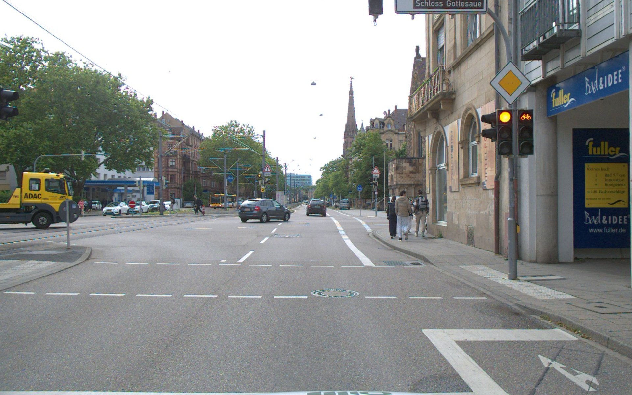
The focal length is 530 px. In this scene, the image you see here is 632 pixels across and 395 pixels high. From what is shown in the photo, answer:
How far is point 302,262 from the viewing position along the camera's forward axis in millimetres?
12679

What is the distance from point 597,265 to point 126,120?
69070 mm

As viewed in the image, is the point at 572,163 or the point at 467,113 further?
the point at 467,113

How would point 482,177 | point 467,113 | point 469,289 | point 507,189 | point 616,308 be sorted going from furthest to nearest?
1. point 467,113
2. point 482,177
3. point 507,189
4. point 469,289
5. point 616,308

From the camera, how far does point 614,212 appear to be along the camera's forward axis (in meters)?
12.4

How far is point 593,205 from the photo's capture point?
487 inches

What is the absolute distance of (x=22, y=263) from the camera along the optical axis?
1137cm

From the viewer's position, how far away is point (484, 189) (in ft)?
48.9

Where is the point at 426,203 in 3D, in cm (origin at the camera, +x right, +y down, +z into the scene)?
(407, 35, 2053)

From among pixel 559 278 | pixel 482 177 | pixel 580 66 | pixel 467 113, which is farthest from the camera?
pixel 467 113

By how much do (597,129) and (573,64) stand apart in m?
2.64

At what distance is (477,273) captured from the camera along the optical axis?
10.8m

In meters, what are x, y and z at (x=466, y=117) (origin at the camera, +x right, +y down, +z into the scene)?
(4.51, -2.27, 16.46)

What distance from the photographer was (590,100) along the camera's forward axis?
10.3 metres

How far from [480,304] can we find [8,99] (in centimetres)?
858

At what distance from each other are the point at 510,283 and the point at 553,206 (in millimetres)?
3431

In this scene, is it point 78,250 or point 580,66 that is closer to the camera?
point 580,66

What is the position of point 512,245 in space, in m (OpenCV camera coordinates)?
(4.62, 1.17, 12.84)

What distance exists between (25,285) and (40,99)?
67746 mm

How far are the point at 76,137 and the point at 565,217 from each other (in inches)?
2590

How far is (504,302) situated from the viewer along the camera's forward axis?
7.83 metres

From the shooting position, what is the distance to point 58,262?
38.7 ft

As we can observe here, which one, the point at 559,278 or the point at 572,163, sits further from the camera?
the point at 572,163
